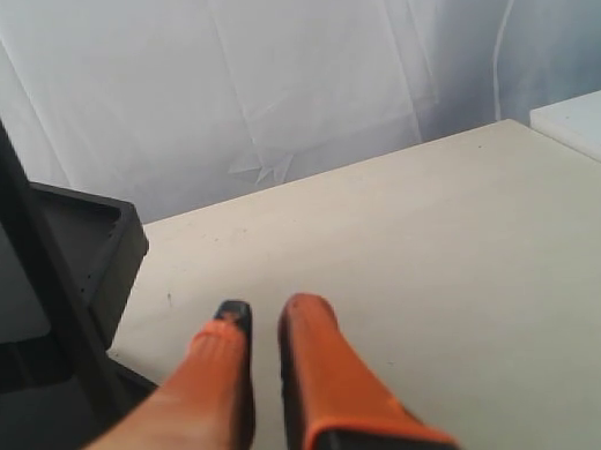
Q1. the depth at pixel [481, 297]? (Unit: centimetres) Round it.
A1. 41 centimetres.

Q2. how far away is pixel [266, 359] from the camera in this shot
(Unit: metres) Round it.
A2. 0.41 metres.

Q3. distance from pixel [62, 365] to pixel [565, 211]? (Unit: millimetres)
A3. 408 millimetres.

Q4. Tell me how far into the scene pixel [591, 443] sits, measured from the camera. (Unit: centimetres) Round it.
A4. 30 centimetres.

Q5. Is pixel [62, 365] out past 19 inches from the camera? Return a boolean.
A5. False

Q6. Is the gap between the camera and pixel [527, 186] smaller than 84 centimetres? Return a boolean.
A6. True

